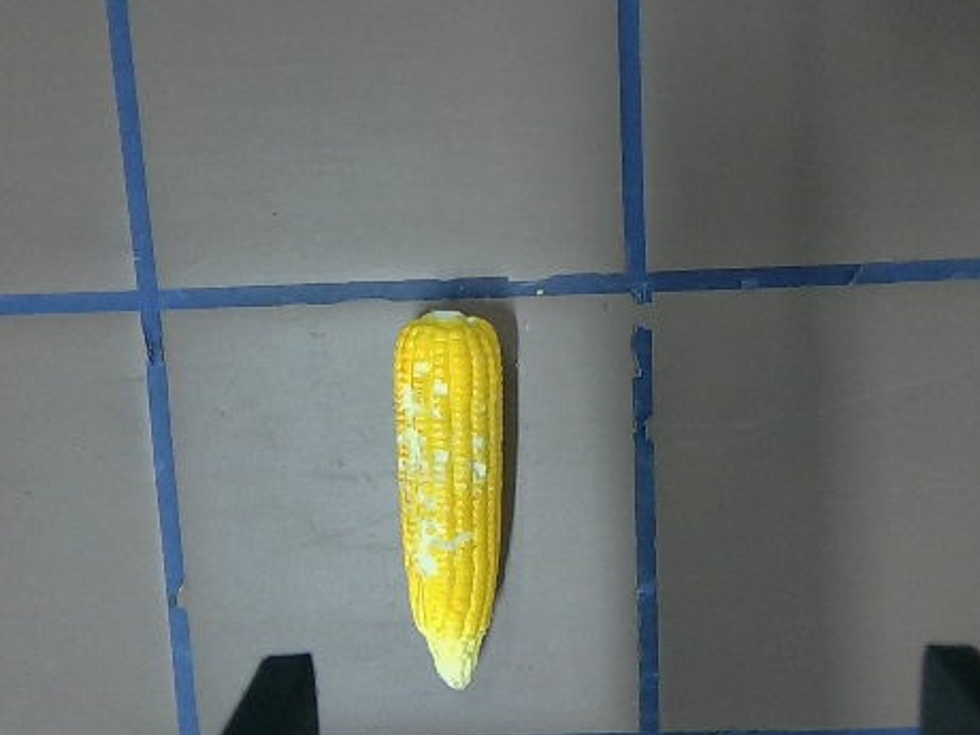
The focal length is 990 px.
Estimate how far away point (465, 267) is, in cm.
47.6
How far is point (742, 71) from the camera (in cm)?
45.9
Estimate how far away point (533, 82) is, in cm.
46.2
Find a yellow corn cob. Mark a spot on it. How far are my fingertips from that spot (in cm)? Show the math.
Where the fingertips would meet: pixel (610, 673), depth ≈ 16.0 cm
Yellow corn cob: pixel (450, 380), depth ≈ 43.4 cm
Forward = object depth − fingertip depth = 43.4 − 16.0 = 27.4 cm
Right of the fingertips ≈ -4.9 cm
Down from the fingertips ≈ -3.1 cm
Total distance = √(forward² + right² + down²) = √(27.4² + (-4.9)² + (-3.1)²) = 28.0 cm
